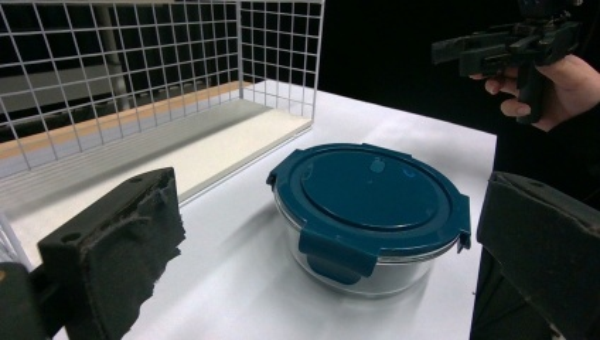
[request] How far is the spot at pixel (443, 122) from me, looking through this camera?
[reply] 57.6 centimeters
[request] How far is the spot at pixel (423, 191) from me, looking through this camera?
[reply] 24.2 centimeters
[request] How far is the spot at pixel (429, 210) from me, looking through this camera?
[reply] 22.3 centimeters
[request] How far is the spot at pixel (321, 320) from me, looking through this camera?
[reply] 21.6 centimeters
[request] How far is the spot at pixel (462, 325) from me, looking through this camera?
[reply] 22.0 centimeters
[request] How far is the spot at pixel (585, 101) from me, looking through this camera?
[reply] 32.9 centimeters
